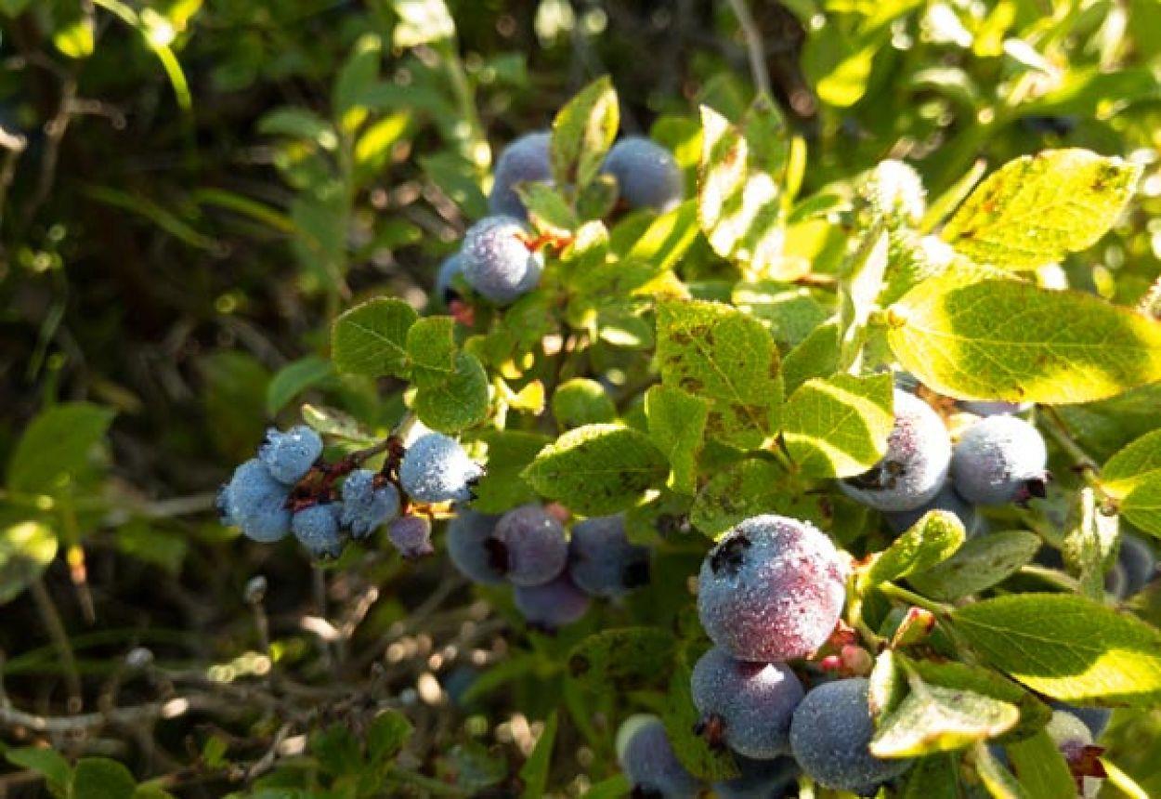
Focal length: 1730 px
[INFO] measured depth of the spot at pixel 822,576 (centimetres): 12.4
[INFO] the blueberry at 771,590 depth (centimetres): 12.3
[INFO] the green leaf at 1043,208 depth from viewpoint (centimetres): 14.0
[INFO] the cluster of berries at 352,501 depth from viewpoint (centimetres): 13.5
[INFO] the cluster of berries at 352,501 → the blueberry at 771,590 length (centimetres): 3.4
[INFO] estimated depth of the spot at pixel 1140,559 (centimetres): 15.5
